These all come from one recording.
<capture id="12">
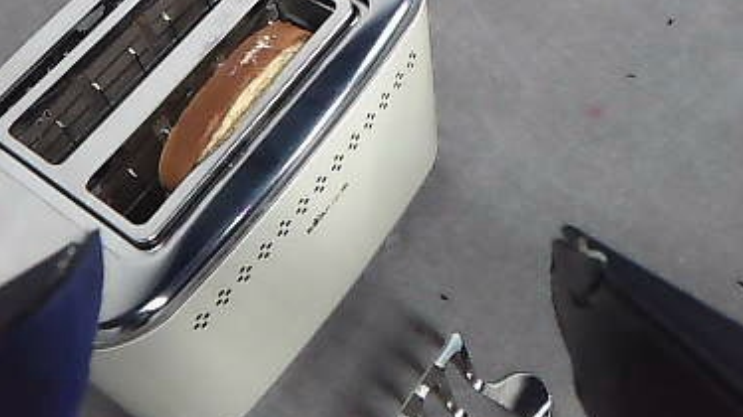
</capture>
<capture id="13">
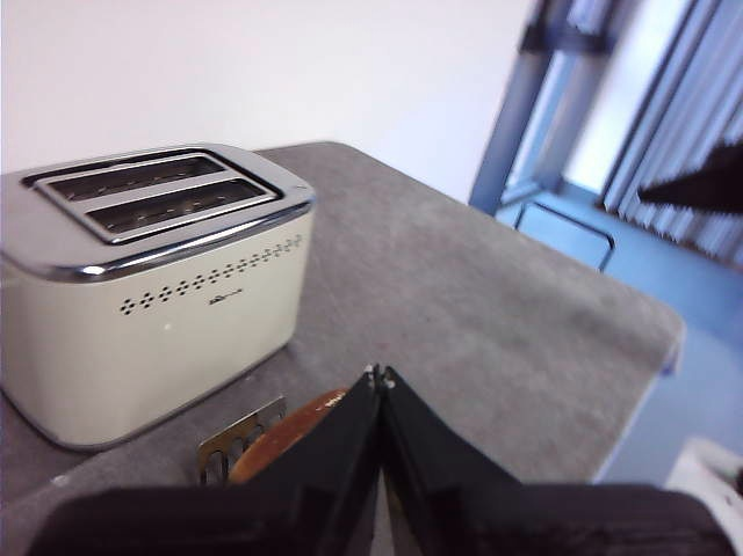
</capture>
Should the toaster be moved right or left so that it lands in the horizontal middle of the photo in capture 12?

right

